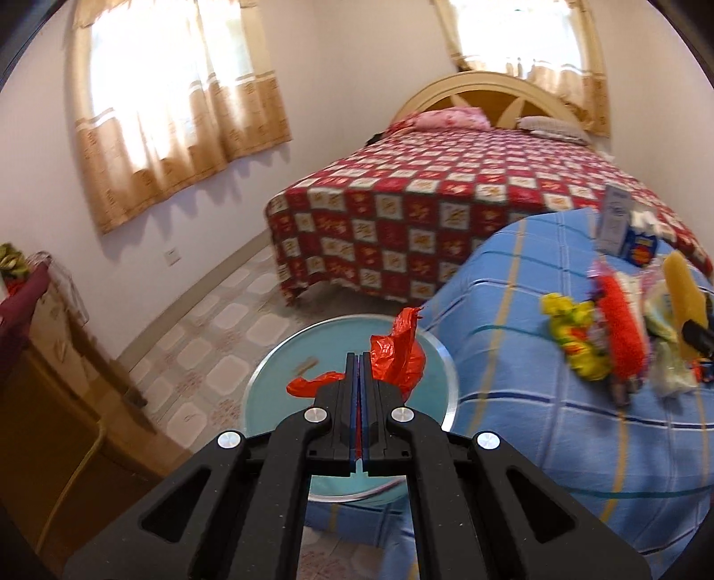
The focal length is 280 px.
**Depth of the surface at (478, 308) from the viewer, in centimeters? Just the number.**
30.6

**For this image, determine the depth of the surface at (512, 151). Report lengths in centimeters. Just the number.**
106.5

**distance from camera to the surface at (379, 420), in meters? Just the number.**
0.079

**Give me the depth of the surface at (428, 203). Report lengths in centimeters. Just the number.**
72.3

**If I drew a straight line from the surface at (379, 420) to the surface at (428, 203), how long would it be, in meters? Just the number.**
0.732

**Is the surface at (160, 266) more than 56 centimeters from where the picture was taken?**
Yes

